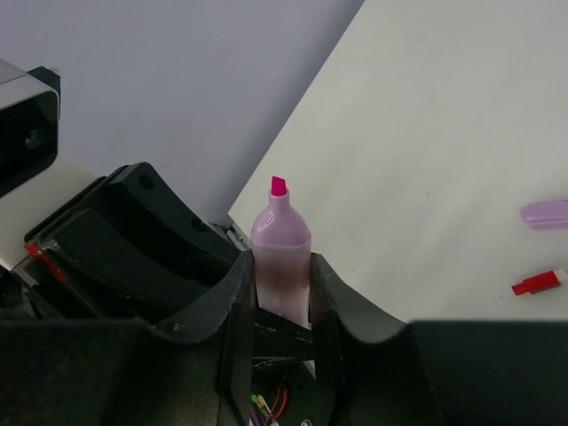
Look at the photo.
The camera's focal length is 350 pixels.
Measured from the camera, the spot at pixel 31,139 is 138 mm away.
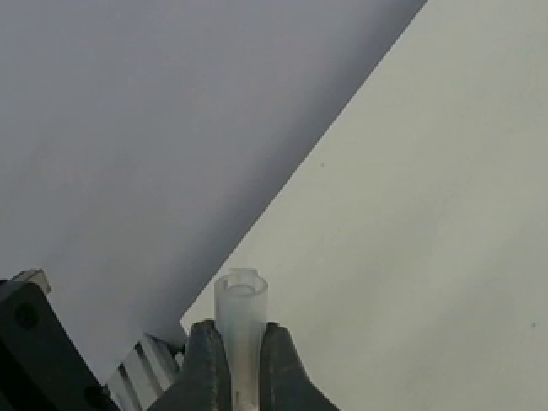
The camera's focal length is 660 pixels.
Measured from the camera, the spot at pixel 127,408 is 636 mm away.
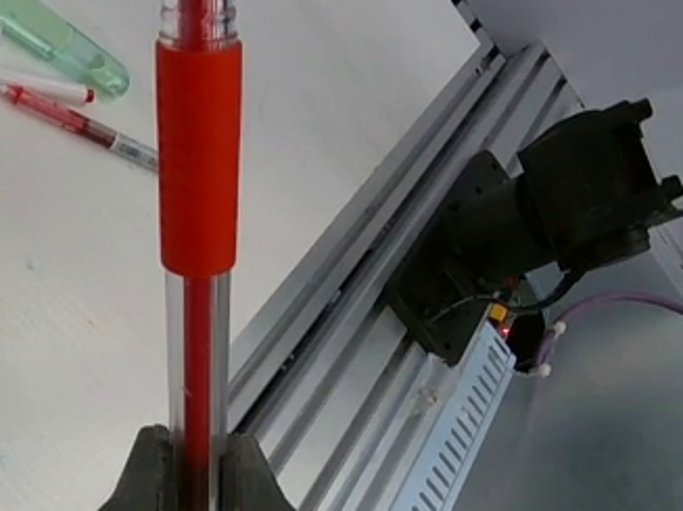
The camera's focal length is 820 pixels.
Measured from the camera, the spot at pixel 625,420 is 679 mm away.
